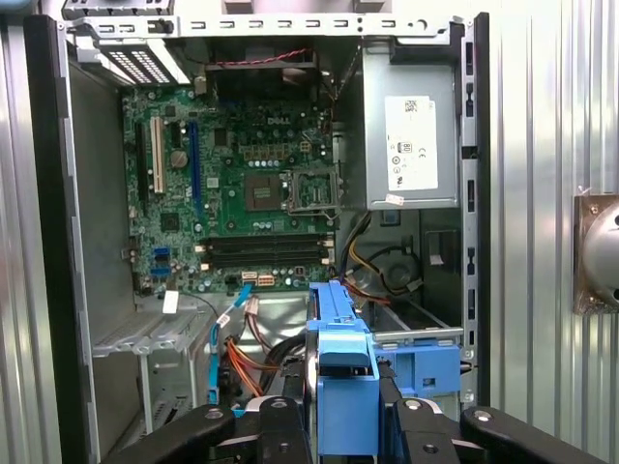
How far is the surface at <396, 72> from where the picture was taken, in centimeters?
31.6 cm
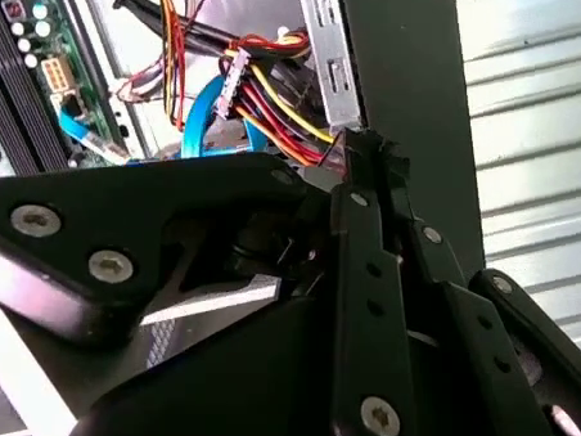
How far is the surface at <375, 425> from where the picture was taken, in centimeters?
6.3 cm
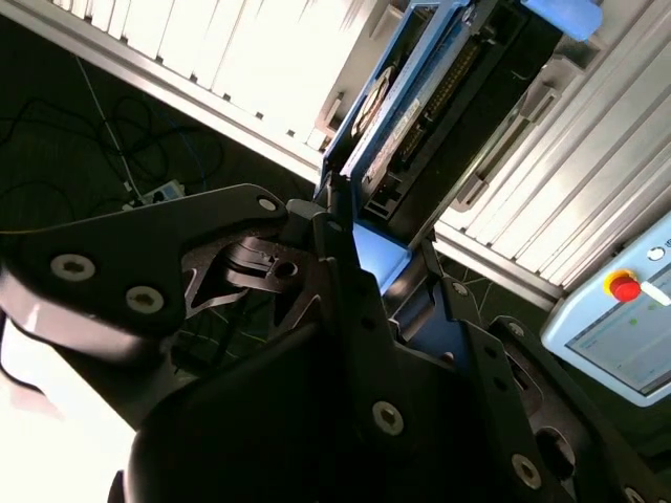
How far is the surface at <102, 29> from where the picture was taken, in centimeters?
42.5 cm
